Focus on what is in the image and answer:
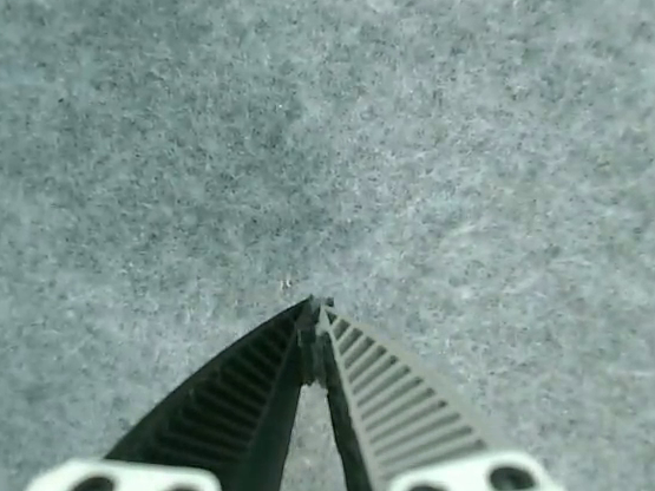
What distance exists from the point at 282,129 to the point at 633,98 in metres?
0.090

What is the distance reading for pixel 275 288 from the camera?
0.476 feet

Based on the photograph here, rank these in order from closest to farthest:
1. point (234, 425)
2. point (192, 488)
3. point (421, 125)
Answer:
point (192, 488) < point (234, 425) < point (421, 125)

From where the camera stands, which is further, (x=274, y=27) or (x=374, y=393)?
(x=274, y=27)

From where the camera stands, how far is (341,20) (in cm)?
13.8

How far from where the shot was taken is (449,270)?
0.142 metres

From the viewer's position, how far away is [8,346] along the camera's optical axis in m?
0.152

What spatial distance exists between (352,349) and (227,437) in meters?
0.032

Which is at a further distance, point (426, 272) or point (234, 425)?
point (426, 272)

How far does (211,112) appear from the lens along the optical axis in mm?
142

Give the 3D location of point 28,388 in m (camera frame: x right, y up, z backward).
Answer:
(-0.085, -0.041, -0.153)

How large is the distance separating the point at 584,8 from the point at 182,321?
133 millimetres

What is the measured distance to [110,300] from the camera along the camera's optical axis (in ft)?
0.487

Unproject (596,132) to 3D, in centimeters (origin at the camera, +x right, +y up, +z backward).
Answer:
(6.9, 2.9, -13.6)

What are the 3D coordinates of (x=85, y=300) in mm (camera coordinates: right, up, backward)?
(-67, -15, -149)

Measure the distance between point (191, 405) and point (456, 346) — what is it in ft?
0.255

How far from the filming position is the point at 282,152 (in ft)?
0.466

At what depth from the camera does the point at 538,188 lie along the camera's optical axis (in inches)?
5.45

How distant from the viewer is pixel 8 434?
0.155 meters

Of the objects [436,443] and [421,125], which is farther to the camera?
[421,125]

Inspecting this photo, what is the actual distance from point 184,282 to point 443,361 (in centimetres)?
7.4

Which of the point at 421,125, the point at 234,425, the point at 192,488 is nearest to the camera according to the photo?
the point at 192,488

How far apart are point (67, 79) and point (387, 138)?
8.7 centimetres
